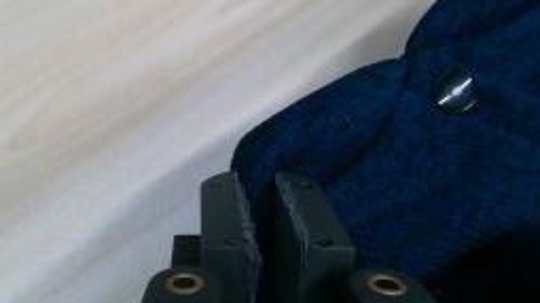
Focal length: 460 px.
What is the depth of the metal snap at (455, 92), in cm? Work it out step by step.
True span ≈ 1.2 cm
Edge pixels: (455, 68), (455, 113)
Apparent span = 113 - 68 = 45 px
Depth = focal length * true span / apparent span = 460 * 1.2 / 45 = 12.3 cm
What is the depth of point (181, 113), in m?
0.168
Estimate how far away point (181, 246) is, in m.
0.091
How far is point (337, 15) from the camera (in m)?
0.199
